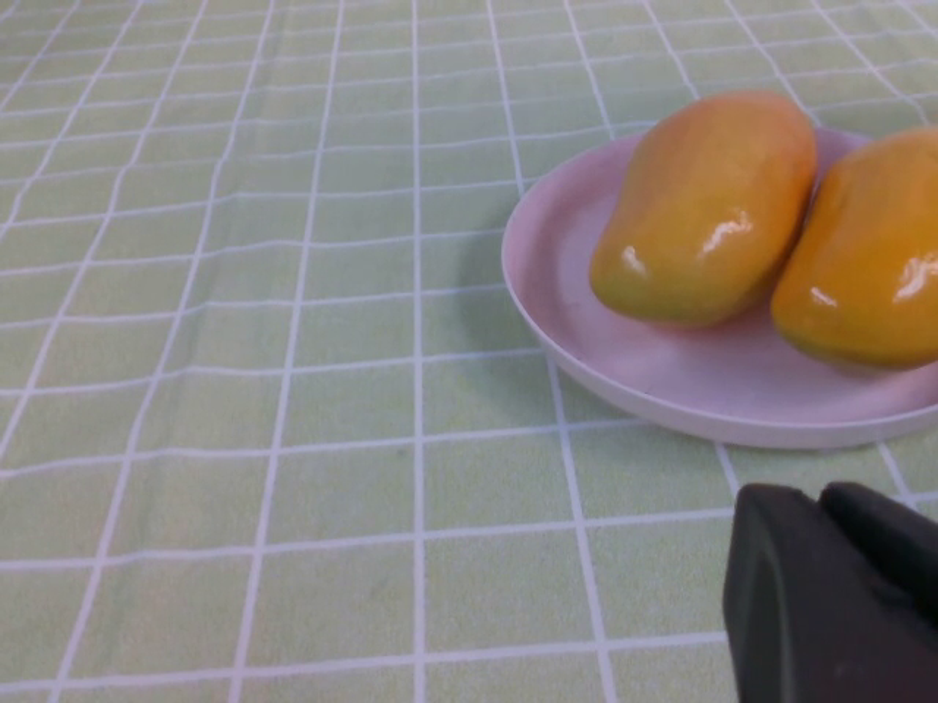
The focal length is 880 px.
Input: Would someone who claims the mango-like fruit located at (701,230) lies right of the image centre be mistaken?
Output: No.
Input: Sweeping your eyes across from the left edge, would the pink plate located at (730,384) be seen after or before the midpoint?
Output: After.
